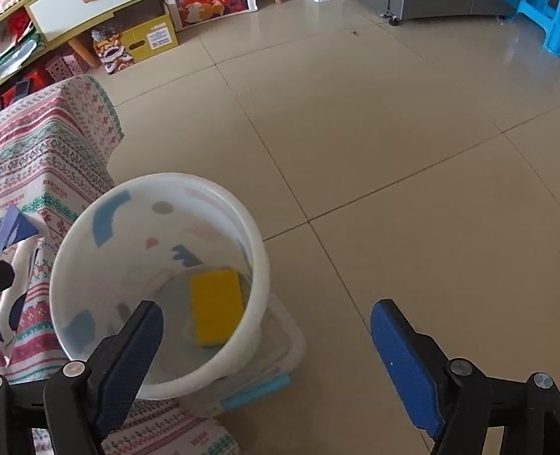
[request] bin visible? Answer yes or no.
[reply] yes
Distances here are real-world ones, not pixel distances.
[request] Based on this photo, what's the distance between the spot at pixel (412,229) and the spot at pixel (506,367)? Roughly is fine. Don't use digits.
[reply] three hundred twenty-eight millimetres
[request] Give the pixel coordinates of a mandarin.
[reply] not in view
